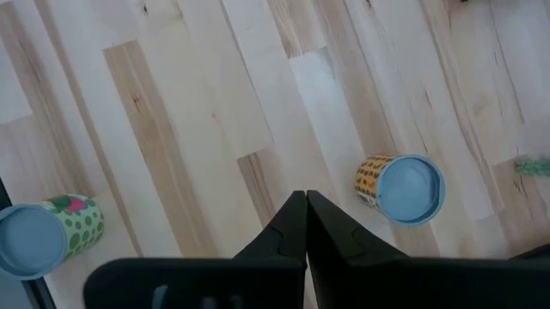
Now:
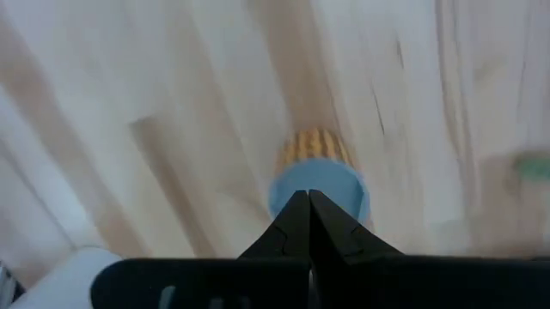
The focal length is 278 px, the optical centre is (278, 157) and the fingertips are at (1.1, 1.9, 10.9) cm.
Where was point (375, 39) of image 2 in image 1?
[412, 91]
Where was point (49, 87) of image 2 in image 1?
[176, 132]
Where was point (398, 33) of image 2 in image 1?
[425, 87]
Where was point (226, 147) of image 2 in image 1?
[315, 172]
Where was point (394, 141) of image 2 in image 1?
[435, 158]
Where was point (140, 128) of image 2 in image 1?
[246, 161]
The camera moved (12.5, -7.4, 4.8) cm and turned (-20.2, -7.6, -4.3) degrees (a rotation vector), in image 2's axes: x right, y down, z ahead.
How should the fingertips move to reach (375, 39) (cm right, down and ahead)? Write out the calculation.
In image 1: (412, 91)
Lens distortion: small
Without the rotation = (412, 91) rotated by (20.2, 7.6, 4.3) degrees = (500, -24)
Shift in x = 500 - 375 = 125 px
Pixels from centre = 500 - 278 = 222 px
Depth = (focal length · move right - pixels from centre · move ahead) / shift = (278 · 12.5 - 222 · 4.8) / 125 = (3475 - 1065.6) / 125 = 2409.4 / 125 = 19.3 cm
Right of the camera = (x - centre x) · depth / focal length = (375 - 278) · 19.3 / 278 = 6.7 cm
Down from the camera = (y - centre y) · depth / focal length = (39 - 157) · 19.3 / 278 = -8.2 cm
Offset = (right, down, depth) - fingertips = (6.7, -8.2, 19.3) - (1.1, 1.9, 10.9) = (5.6, -10.1, 8.4) cm
If I closed now, would that point be between the fingertips? no
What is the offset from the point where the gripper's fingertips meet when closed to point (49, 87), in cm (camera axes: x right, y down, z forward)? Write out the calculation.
In image 1: (176, 132)
Lens distortion: small
Without the rotation = (176, 132) rotated by (20.2, 7.6, 4.3) degrees = (214, 22)
Shift in x = 214 - 49 = 165 px
Pixels from centre = 214 - 278 = -64 px
Depth = (focal length · move right - pixels from centre · move ahead) / shift = (278 · 12.5 - (-64) · 4.8) / 165 = (3475 - (-307.2)) / 165 = 3782.2 / 165 = 22.9 cm
Right of the camera ≈ -19.2 cm
Down from the camera ≈ -5.9 cm
Offset = (right, down, depth) - fingertips = (-19.2, -5.9, 22.9) - (1.1, 1.9, 10.9) = (-20.3, -7.8, 12.0) cm
If I closed now, would that point be between the fingertips? no
